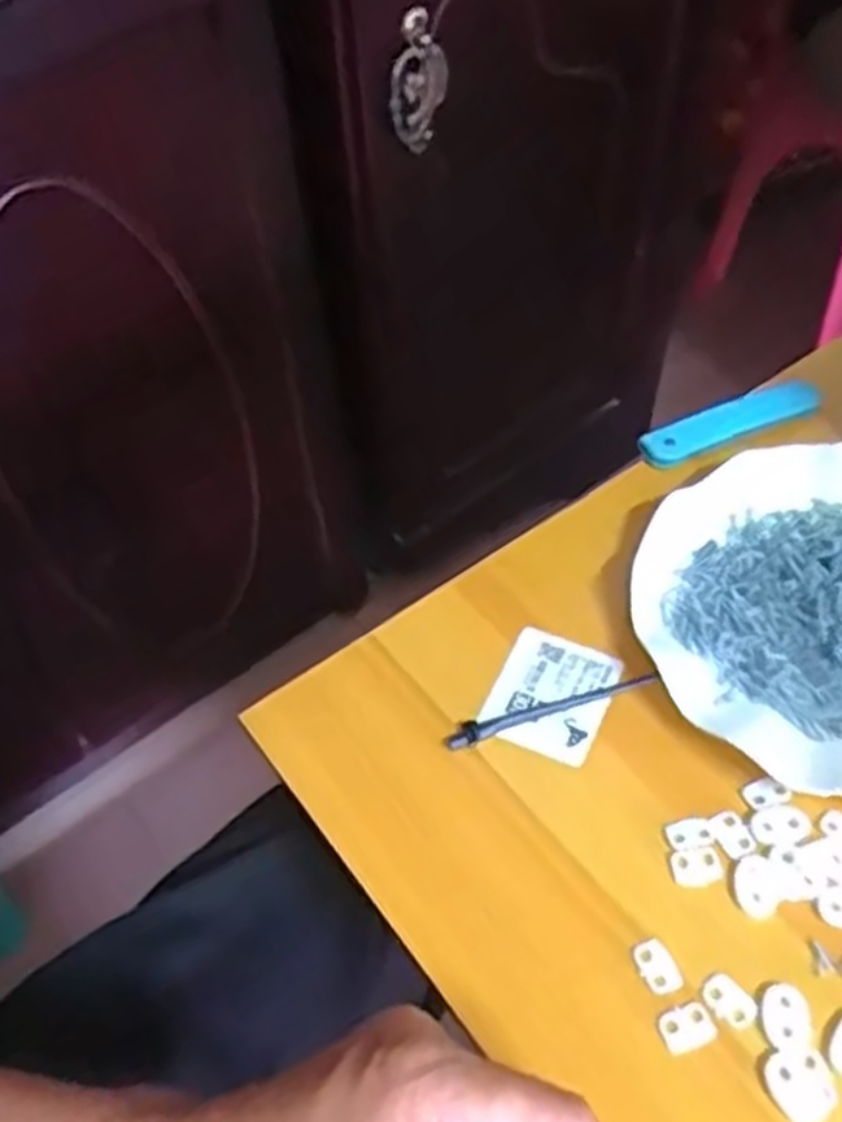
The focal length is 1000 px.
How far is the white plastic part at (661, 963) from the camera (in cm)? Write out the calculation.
Edge pixels: (641, 941), (671, 993)
Actual span ≈ 2.3 cm
Apparent span = √((671 - 641)² + (993 - 941)²) = 60 px
Distance = focal length × actual span / apparent span = 1000 × 2.3 / 60 = 38.3 cm
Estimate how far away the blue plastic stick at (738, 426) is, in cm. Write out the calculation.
Edge pixels: (642, 455), (817, 389)
Actual span ≈ 9.9 cm
Apparent span = √((817 - 642)² + (455 - 389)²) = 187 px
Distance = focal length × actual span / apparent span = 1000 × 9.9 / 187 = 52.9 cm
